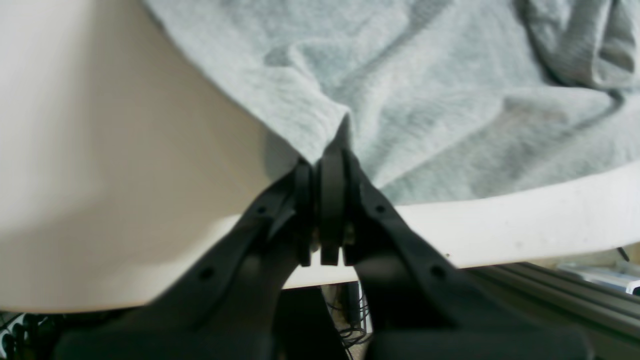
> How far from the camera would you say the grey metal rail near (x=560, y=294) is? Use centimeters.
26.8 centimeters
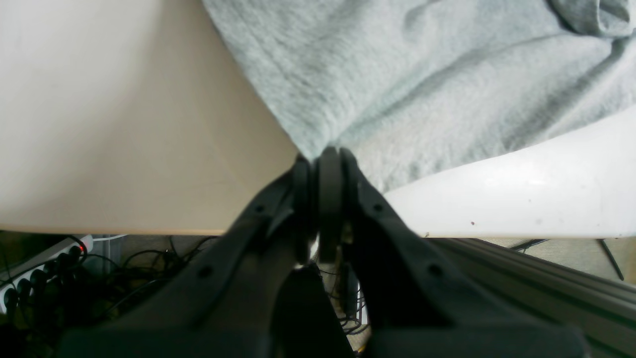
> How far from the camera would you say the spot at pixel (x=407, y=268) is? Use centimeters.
6.3 centimeters
